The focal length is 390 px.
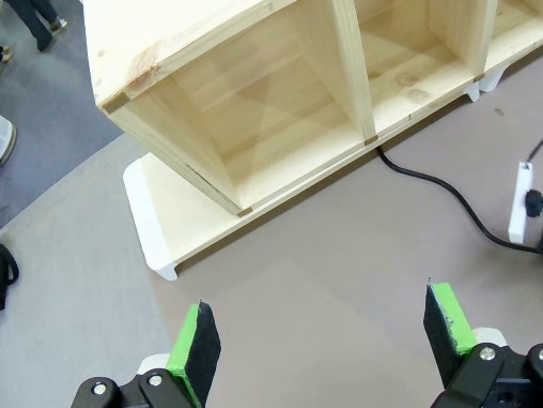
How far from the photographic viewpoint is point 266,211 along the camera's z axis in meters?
0.573

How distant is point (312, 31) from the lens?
39.9cm

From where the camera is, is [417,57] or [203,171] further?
[417,57]

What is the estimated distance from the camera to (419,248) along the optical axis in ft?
1.591

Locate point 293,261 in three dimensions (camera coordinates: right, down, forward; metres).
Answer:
(0.030, 0.081, 0.536)

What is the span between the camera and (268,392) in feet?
1.592

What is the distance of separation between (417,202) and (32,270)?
2.060m

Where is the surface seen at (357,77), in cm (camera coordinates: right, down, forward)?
(8.7, -12.8, 37.2)

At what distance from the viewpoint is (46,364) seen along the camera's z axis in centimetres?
162.4

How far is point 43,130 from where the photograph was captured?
2178 millimetres

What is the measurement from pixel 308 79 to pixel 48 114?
90.41 inches

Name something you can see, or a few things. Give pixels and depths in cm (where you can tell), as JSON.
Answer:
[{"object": "cable", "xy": [445, 184]}, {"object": "white power strip", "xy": [524, 206], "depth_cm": 31.0}]

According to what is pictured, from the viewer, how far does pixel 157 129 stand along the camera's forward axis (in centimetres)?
32.5

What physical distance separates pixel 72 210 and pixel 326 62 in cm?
182.7

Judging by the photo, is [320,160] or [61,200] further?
[61,200]

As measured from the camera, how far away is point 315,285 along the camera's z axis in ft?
1.689

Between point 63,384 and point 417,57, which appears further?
point 63,384

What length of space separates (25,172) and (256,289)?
223.2 cm
